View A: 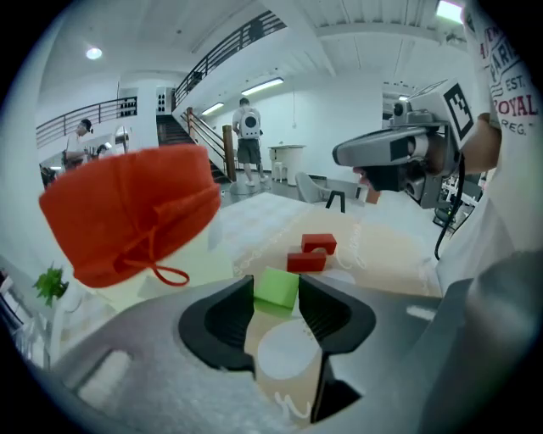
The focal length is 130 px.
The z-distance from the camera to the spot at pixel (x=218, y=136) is 2.67 m.
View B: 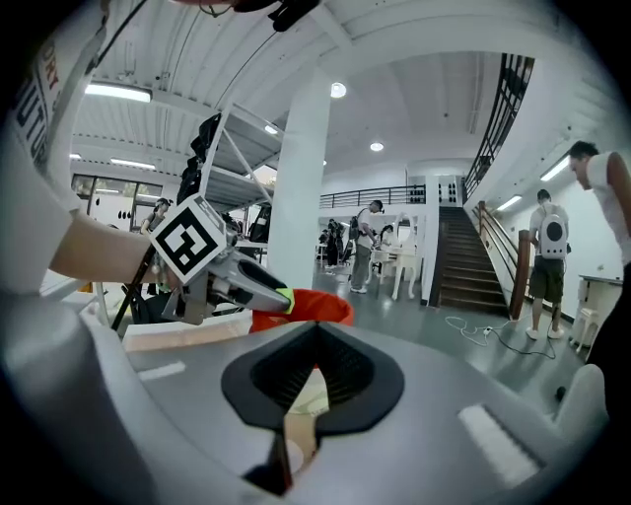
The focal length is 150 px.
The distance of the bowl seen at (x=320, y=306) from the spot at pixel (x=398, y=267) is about 2.28 m.
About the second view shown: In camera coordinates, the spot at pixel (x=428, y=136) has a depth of 4.16 m.
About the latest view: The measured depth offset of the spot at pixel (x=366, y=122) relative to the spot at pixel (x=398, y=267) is 2.15 m.
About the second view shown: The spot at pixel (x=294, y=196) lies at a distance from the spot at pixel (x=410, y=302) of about 2.36 m.
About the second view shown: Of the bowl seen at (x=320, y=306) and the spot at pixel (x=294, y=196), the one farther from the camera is the spot at pixel (x=294, y=196).
